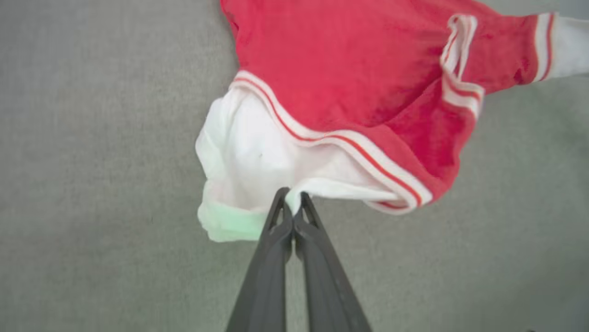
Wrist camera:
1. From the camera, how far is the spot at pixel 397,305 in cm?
17.4
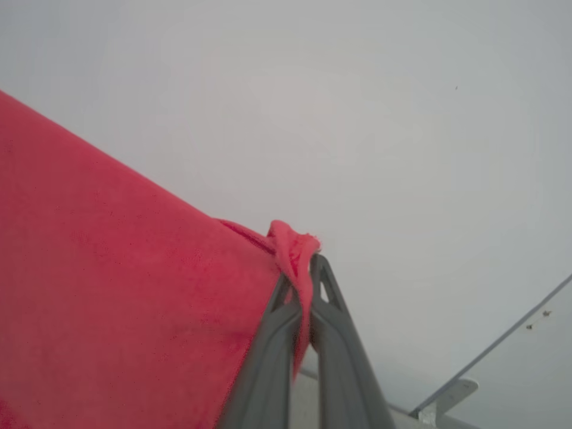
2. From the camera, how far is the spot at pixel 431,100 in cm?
28.0
